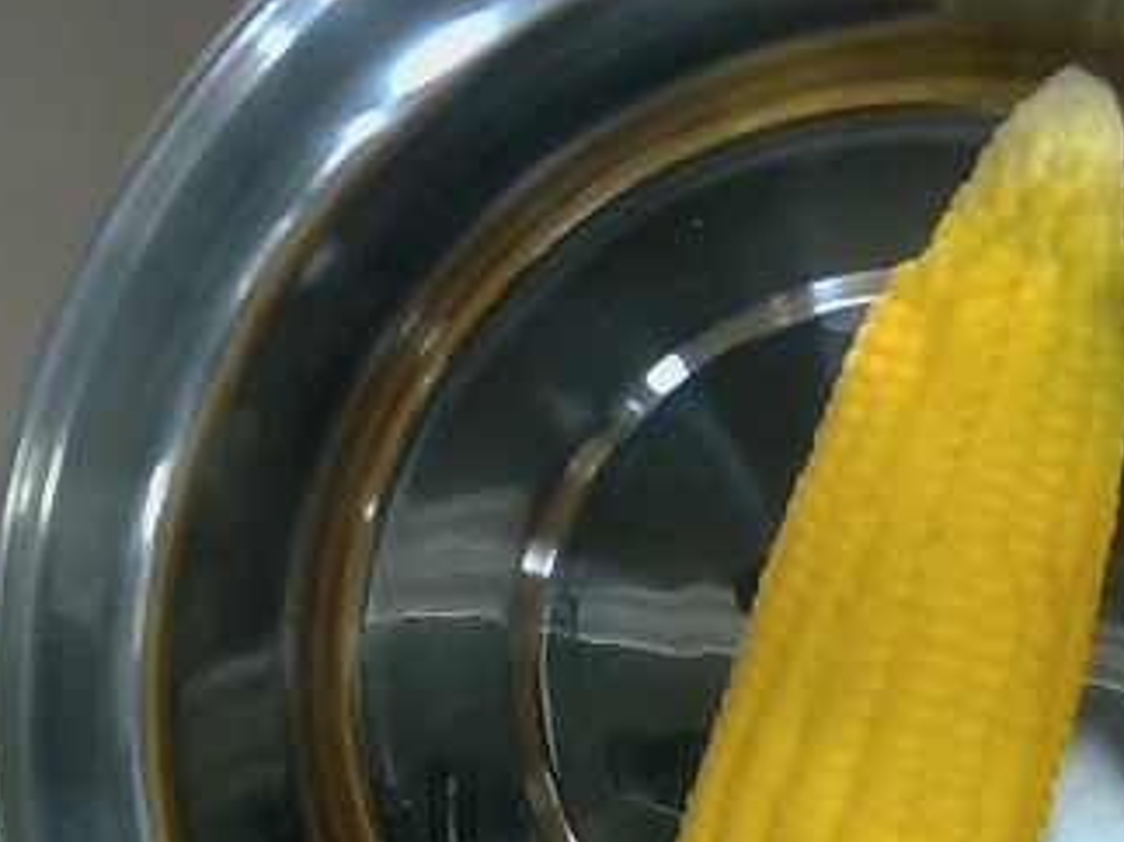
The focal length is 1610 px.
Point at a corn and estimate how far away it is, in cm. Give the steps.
Position in the image: (864, 812)
Opposite edges: (743, 641), (1061, 743)
Span in pixels = sqrt((1061 - 743)^2 + (743 - 641)^2) = 334 px
Actual span ≈ 4.5 cm
Depth = focal length * actual span / span in pixels = 1610 * 4.5 / 334 = 21.7 cm
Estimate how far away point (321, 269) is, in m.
0.214
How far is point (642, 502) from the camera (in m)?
0.278
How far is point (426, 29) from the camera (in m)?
0.197
